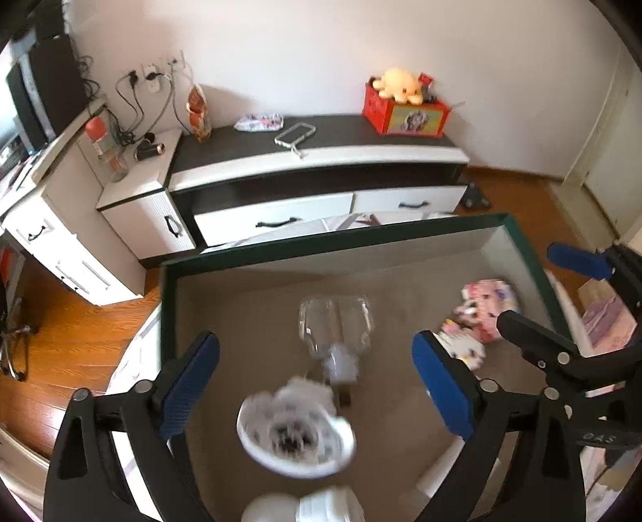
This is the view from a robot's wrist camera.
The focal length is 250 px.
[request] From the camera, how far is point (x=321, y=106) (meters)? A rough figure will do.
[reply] 0.94 m
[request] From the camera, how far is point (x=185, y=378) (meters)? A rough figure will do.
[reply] 0.08 m
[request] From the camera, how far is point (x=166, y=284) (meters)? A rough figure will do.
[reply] 0.13 m
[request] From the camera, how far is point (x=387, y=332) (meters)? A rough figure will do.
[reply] 0.17 m
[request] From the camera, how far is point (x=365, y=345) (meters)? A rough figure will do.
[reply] 0.17 m
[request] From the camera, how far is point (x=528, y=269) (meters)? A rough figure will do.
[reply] 0.17 m
